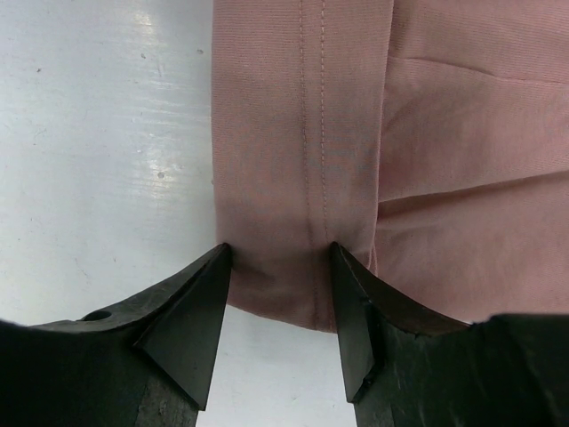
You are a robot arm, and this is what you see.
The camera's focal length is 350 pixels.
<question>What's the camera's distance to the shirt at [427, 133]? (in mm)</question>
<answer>132 mm</answer>
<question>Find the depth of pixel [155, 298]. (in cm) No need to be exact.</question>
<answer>9 cm</answer>
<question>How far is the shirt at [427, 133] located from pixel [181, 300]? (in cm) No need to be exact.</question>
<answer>10 cm</answer>
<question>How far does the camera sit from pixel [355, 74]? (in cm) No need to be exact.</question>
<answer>12 cm</answer>
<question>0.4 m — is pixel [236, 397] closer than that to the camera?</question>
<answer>Yes</answer>
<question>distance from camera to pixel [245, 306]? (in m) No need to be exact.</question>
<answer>0.16 m</answer>
